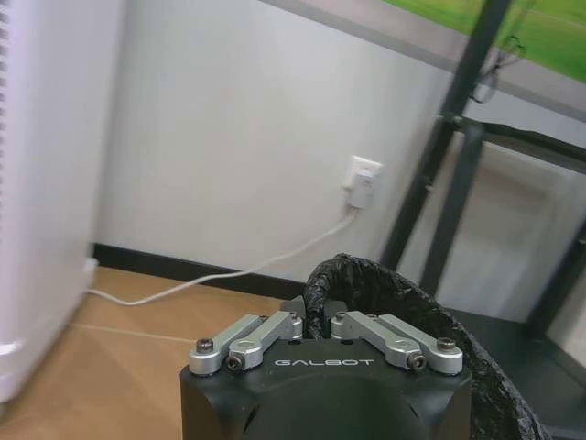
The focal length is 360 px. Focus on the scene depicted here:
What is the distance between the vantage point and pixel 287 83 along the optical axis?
2.725ft

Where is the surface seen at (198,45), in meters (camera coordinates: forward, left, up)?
(0.774, 0.207, 0.387)

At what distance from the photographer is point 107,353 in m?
0.662

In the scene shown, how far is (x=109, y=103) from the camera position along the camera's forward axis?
0.603 metres

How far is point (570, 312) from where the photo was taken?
1.045 metres

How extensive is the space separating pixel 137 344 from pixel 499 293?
1.068 metres

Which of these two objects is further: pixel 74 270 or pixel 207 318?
pixel 207 318

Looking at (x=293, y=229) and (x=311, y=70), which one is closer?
(x=311, y=70)

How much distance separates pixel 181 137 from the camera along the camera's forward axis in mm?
836

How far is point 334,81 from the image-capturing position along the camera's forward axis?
0.845 m

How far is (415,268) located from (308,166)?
0.451 meters

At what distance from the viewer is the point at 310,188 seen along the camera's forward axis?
930 mm

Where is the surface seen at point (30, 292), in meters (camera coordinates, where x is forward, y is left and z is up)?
(0.448, 0.330, -0.085)

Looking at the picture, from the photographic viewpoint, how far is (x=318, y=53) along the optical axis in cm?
81.7

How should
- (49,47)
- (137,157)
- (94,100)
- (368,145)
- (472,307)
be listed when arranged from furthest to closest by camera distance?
(472,307) → (368,145) → (137,157) → (94,100) → (49,47)

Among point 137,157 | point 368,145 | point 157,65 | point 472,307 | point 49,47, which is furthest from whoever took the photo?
point 472,307

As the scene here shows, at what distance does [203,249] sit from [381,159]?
518 millimetres

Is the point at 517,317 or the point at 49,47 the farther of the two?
the point at 517,317

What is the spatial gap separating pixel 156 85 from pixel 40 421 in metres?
0.651

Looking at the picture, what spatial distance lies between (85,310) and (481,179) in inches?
40.47

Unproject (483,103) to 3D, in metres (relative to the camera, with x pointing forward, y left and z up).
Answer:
(0.920, -0.487, 0.313)

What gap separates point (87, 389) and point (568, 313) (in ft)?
4.045

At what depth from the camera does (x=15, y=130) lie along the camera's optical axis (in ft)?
1.171
